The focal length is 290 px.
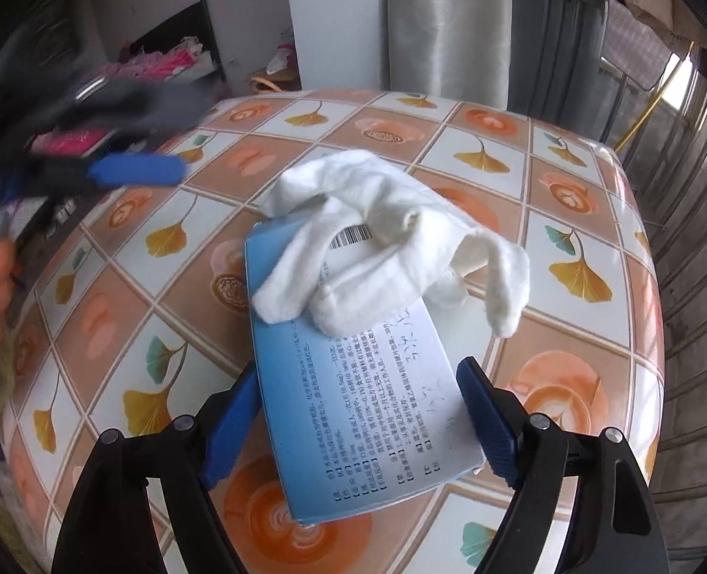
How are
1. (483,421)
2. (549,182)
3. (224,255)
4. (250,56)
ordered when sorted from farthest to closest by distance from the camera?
(250,56), (549,182), (224,255), (483,421)

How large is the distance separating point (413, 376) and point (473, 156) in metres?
0.220

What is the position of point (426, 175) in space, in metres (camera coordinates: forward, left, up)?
(0.212, -0.057, 0.088)

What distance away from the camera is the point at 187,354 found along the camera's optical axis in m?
0.140

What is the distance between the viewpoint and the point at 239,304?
0.514ft

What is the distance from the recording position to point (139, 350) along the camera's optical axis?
0.142 meters

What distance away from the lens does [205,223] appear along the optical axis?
198 millimetres

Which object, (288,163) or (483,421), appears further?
(288,163)

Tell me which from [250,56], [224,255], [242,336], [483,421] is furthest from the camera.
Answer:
[250,56]

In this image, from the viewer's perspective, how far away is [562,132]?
0.279 metres

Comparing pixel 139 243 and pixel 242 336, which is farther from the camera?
pixel 139 243

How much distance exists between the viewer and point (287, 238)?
0.139 metres

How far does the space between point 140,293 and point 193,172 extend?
0.144 metres

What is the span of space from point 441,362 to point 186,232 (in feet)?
0.657

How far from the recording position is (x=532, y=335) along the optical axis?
133mm

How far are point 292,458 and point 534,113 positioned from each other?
833 millimetres

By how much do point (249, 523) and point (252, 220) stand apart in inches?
7.37

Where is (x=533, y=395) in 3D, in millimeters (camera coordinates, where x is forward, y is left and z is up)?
(115, -89, -53)

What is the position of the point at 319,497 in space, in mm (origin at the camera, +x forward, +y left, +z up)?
(77, 12, -70)

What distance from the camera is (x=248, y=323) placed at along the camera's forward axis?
14.9cm

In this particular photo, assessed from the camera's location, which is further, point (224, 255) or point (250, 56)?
point (250, 56)

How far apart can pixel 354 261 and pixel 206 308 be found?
0.315 feet

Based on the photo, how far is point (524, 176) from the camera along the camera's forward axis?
21.3 centimetres
